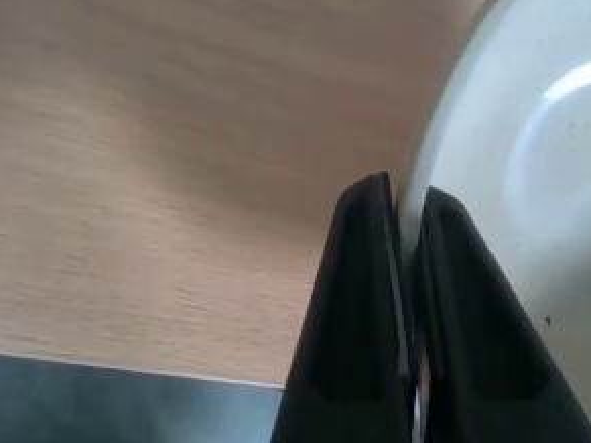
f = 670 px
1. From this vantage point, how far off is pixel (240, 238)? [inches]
6.7
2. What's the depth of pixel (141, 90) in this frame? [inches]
6.3
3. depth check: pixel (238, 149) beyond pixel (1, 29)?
yep
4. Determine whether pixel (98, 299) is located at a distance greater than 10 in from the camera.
nope
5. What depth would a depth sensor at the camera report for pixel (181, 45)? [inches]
6.6
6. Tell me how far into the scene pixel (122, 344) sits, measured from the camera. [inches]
6.1
